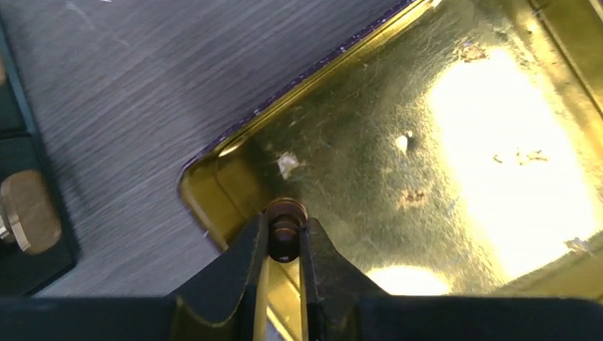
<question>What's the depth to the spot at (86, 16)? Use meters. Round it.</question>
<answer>0.22 meters</answer>
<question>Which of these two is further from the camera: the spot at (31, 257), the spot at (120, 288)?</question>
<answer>The spot at (120, 288)</answer>
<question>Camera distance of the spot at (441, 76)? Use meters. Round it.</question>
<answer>0.21 meters</answer>
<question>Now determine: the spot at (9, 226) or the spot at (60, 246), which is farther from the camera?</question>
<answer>The spot at (60, 246)</answer>
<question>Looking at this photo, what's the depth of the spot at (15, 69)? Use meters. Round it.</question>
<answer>0.23 meters</answer>
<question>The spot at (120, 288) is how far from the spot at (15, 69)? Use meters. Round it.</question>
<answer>0.14 meters</answer>
